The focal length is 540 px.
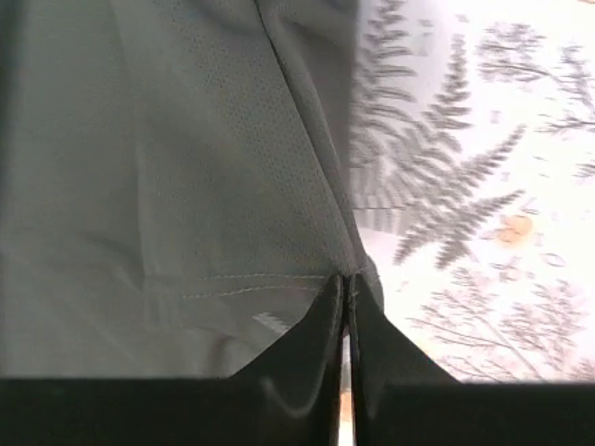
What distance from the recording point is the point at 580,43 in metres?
0.186

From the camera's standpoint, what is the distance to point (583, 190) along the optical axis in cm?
21.2

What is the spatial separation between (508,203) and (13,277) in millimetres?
217

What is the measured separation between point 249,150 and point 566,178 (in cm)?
12.7

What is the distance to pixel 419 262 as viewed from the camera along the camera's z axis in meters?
0.232

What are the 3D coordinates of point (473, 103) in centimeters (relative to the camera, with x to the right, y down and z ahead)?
(6.7, -4.5, 19.9)

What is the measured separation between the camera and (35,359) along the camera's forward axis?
270 mm

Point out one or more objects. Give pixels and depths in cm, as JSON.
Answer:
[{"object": "shirt", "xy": [117, 86], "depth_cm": 20.3}]

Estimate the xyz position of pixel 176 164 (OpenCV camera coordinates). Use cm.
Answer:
(-4.4, -2.2, 20.5)

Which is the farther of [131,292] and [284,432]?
[131,292]

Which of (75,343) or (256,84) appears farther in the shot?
(75,343)

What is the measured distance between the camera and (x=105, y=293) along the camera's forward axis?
250mm

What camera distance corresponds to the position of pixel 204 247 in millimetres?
219

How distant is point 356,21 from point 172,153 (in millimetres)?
82

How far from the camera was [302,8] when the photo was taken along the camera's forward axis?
182 millimetres

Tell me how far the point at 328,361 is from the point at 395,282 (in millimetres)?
155

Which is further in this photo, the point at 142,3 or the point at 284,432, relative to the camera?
the point at 142,3

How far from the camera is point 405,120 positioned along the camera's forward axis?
20.5cm
